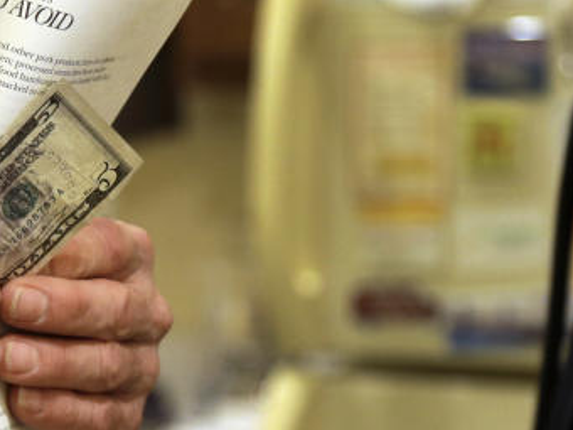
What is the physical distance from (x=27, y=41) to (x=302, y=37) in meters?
1.46

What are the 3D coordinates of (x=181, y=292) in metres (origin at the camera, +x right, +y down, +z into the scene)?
(-0.22, 0.16, 3.14)

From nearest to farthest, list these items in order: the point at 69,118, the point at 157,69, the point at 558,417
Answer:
the point at 69,118
the point at 558,417
the point at 157,69

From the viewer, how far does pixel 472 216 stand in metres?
2.16

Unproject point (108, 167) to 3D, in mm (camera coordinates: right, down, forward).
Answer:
(-83, -22, 707)

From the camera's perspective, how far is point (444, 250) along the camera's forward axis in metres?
2.17

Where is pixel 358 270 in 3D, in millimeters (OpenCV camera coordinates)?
(103, 79, 2212)

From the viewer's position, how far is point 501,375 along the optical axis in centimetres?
219

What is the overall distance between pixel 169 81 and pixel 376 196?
77 centimetres

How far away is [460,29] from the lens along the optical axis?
84.8 inches

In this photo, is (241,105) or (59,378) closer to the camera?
(59,378)

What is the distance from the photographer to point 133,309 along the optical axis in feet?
2.56

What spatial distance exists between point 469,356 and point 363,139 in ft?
1.12

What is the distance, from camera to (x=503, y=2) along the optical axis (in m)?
2.14

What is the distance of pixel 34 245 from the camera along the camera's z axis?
0.73m

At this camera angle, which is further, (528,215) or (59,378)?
(528,215)

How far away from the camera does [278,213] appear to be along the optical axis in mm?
2120

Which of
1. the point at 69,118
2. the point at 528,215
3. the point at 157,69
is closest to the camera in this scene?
the point at 69,118

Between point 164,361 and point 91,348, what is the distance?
2177 millimetres

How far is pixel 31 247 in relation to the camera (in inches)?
28.7

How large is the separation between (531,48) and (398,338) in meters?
0.45

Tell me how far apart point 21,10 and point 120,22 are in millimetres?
47

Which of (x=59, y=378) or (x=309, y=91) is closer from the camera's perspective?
(x=59, y=378)
